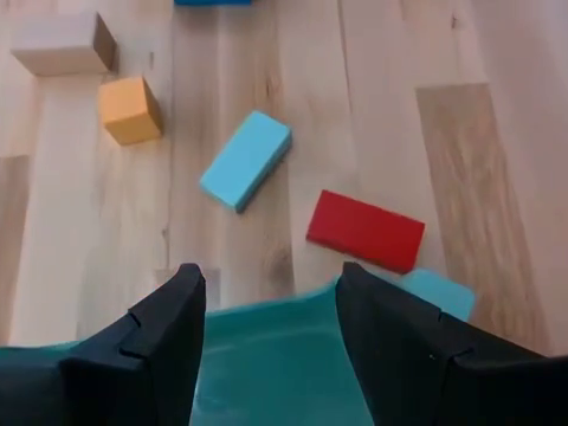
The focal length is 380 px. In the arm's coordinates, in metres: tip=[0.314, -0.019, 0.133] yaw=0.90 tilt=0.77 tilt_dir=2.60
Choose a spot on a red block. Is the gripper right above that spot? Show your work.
Red block: at (361, 230)
Going straight down, the gripper lands at: (279, 333)
Error right in the picture ≈ 0.048 m
Error up in the picture ≈ 0.052 m
Picture right, in the arm's axes = (cos(yaw), sin(yaw)) = (cos(0.90), sin(0.90)) = (0.622, 0.783)
Picture up, in the arm's axes = (-sin(yaw), cos(yaw)) = (-0.783, 0.622)
Move = error right × picture right + error up × picture up = 0.048 × (0.622, 0.783) + 0.052 × (-0.783, 0.622) = (-0.011, 0.070) m
New position = tip + move = (0.314, -0.019) + (-0.011, 0.070) = (0.303, 0.051) m
Length of the move = √((-0.011)² + 0.070²) = 0.071 m
Lined up (within 0.02 m)? 0.071 ≥ 0.02, so no
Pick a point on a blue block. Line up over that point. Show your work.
Blue block: at (256, 148)
Going straight down, the gripper lands at: (279, 333)
Error right in the picture ≈ -0.008 m
Error up in the picture ≈ 0.106 m
Picture right, in the arm's axes = (cos(yaw), sin(yaw)) = (cos(0.90), sin(0.90)) = (0.622, 0.783)
Picture up, in the arm's axes = (-sin(yaw), cos(yaw)) = (-0.783, 0.622)
Move = error right × picture right + error up × picture up = -0.008 × (0.622, 0.783) + 0.106 × (-0.783, 0.622) = (-0.088, 0.060) m
New position = tip + move = (0.314, -0.019) + (-0.088, 0.060) = (0.226, 0.041) m
Length of the move = √((-0.088)² + 0.060²) = 0.107 m
Lined up before moving (within 0.02 m)? 0.107 ≥ 0.02, so no
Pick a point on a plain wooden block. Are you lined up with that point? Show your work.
Plain wooden block: at (63, 45)
Going straight down, the gripper lands at: (279, 333)
Error right in the picture ≈ -0.134 m
Error up in the picture ≈ 0.182 m
Picture right, in the arm's axes = (cos(yaw), sin(yaw)) = (cos(0.90), sin(0.90)) = (0.622, 0.783)
Picture up, in the arm's axes = (-sin(yaw), cos(yaw)) = (-0.783, 0.622)
Move = error right × picture right + error up × picture up = -0.134 × (0.622, 0.783) + 0.182 × (-0.783, 0.622) = (-0.226, 0.008) m
New position = tip + move = (0.314, -0.019) + (-0.226, 0.008) = (0.088, -0.011) m
Length of the move = √((-0.226)² + 0.008²) = 0.226 m
Lined up (within 0.02 m)? 0.226 ≥ 0.02, so no
